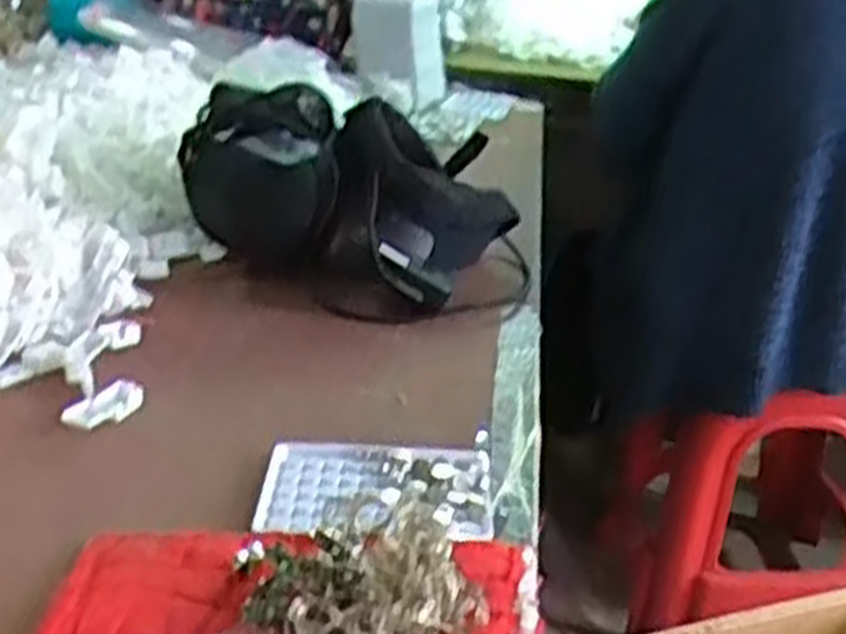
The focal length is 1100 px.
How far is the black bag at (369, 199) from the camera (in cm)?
98.6
